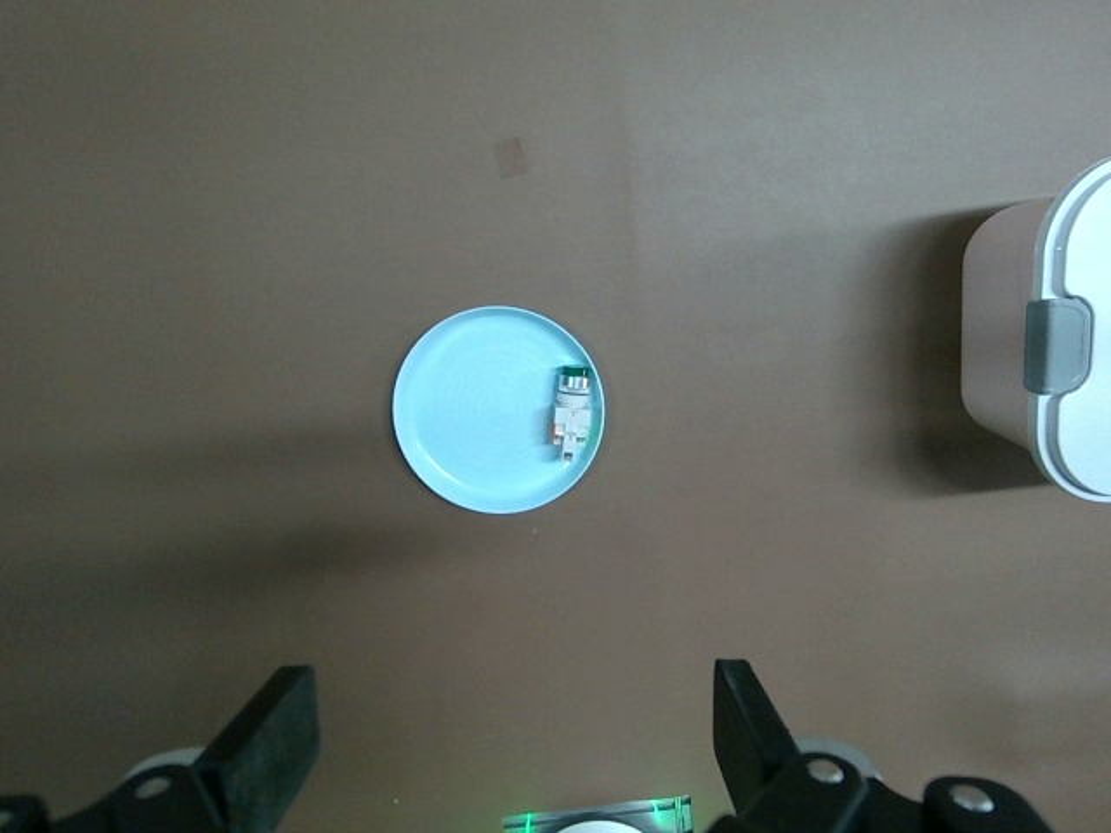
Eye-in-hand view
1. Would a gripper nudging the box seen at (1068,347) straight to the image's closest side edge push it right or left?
right
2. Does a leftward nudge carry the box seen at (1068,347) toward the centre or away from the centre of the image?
toward the centre
